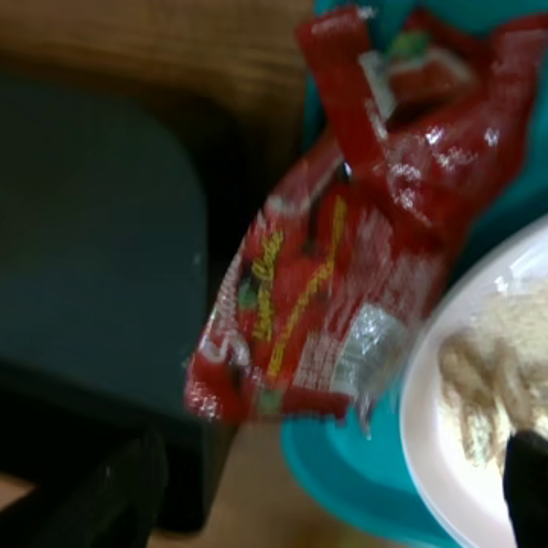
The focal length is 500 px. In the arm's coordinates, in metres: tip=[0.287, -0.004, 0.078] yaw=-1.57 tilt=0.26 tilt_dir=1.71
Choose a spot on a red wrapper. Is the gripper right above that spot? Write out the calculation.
Red wrapper: pixel (356, 235)
Where the gripper would land: (380, 312)
Offset right in the picture ≈ -0.008 m
Offset up in the picture ≈ 0.023 m
Picture right, in the arm's axes = (cos(yaw), sin(yaw)) = (cos(-1.57), sin(-1.57)) = (0.001, -1.000)
Picture up, in the arm's axes = (-sin(yaw), cos(yaw)) = (1.000, 0.001)
Move = offset right × picture right + offset up × picture up = -0.008 × (0.001, -1.000) + 0.023 × (1.000, 0.001) = (0.023, 0.008) m
New position = tip + move = (0.287, -0.004) + (0.023, 0.008) = (0.310, 0.004) m
Length of the move = √(0.023² + 0.008²) = 0.024 m
Lined up (within 0.02 m)? 0.024 ≥ 0.02, so no
